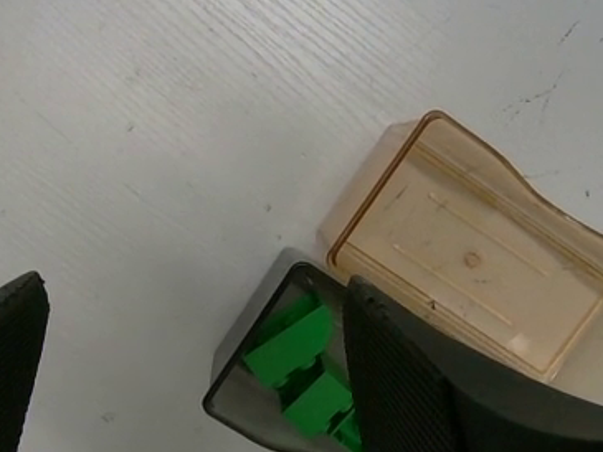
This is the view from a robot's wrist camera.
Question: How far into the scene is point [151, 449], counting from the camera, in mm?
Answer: 349 mm

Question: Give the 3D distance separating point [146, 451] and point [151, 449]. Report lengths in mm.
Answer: 3 mm

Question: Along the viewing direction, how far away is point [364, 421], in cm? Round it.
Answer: 13 cm

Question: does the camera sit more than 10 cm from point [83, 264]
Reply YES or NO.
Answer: YES

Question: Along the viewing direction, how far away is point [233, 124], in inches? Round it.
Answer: 13 in

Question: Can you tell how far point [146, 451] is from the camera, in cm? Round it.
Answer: 35 cm

